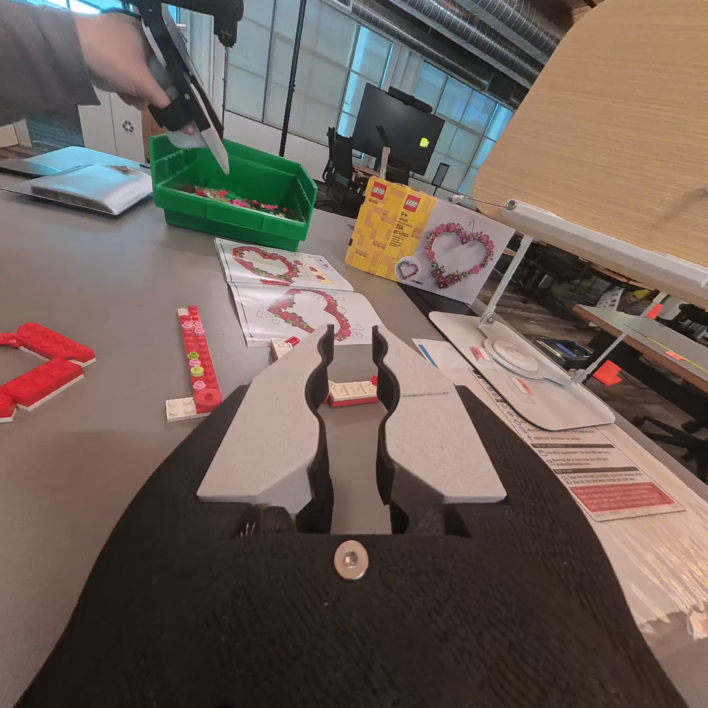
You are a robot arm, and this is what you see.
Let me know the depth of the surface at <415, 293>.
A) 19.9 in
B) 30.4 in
A) 19.9 in
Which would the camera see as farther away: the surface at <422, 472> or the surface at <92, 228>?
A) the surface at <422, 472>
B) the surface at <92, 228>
B) the surface at <92, 228>
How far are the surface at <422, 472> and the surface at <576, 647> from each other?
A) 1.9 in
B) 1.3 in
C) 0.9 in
B) 1.3 in
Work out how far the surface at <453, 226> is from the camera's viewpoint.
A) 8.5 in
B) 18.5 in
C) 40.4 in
B) 18.5 in
